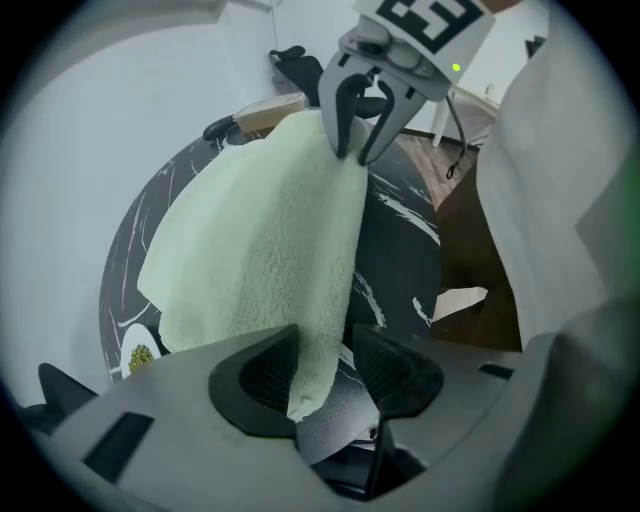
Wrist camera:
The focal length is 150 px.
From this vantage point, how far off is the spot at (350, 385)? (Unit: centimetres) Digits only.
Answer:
9.1
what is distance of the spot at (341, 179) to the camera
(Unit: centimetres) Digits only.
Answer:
15.5
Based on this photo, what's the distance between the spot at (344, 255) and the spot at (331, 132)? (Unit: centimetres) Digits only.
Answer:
13.9
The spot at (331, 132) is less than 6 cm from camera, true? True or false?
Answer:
false
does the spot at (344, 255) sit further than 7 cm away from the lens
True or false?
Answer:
true
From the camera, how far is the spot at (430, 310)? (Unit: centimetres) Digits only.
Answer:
10.6
